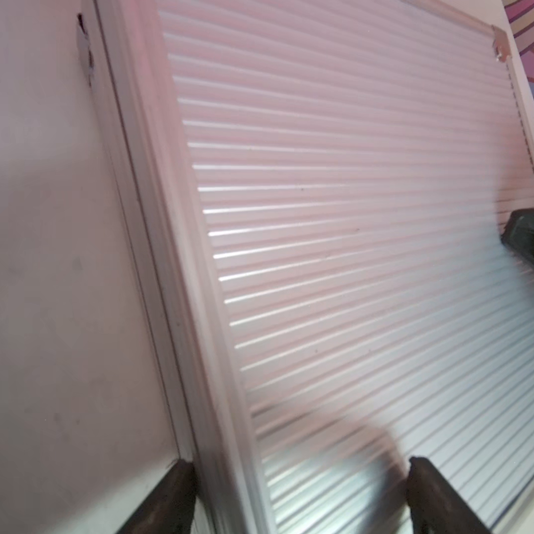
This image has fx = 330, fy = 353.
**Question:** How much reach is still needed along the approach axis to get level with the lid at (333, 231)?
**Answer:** It's 1.1 in.

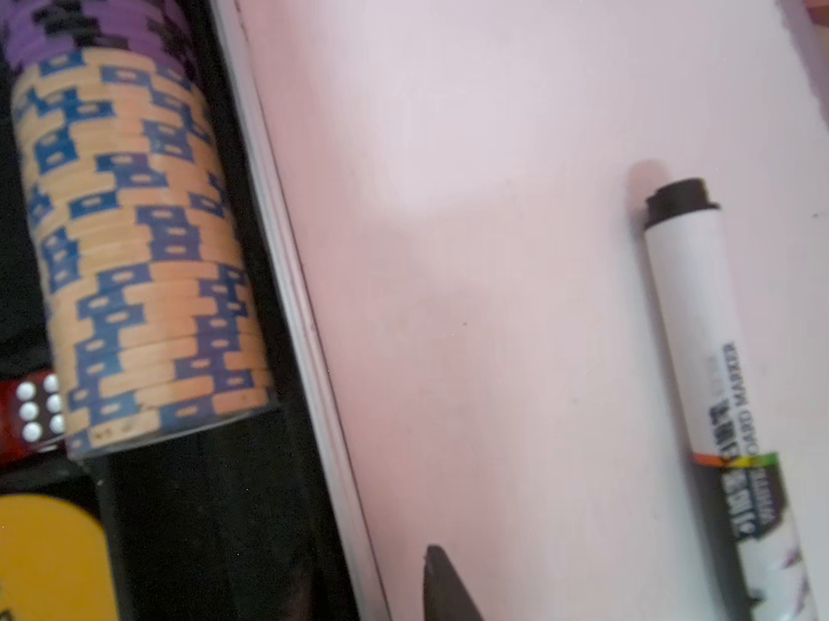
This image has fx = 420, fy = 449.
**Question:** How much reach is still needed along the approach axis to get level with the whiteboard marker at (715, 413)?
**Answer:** It's 0.9 in.

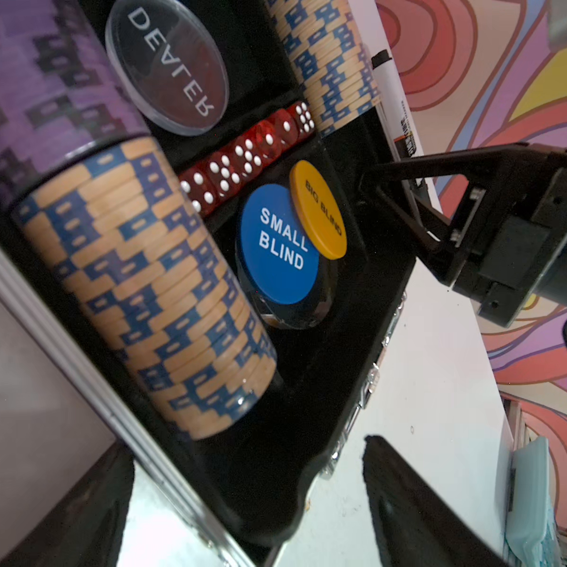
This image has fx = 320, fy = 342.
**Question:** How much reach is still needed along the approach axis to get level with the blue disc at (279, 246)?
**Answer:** It's 2.5 in.

